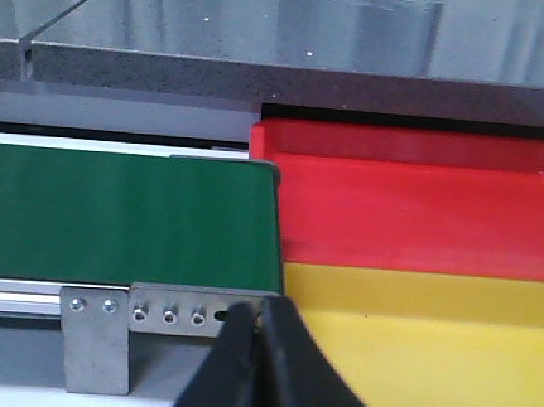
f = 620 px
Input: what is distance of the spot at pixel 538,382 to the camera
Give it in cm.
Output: 37.3 cm
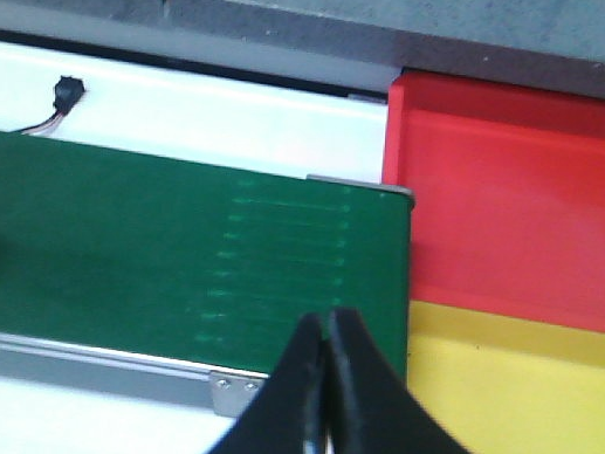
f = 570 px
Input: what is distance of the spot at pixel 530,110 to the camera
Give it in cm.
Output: 54.0 cm
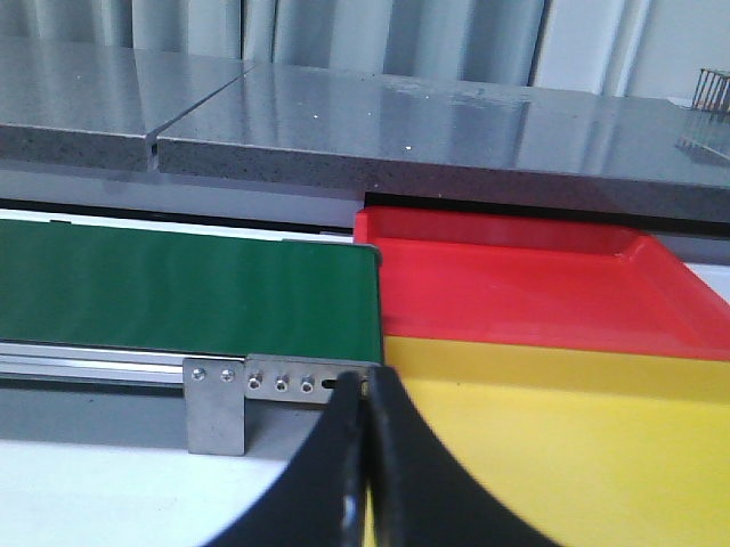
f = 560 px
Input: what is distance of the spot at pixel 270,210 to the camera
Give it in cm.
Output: 62.8 cm
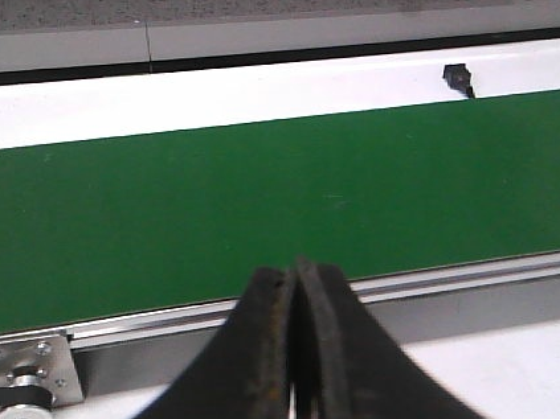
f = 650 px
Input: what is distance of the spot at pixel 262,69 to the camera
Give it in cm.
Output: 63.2 cm
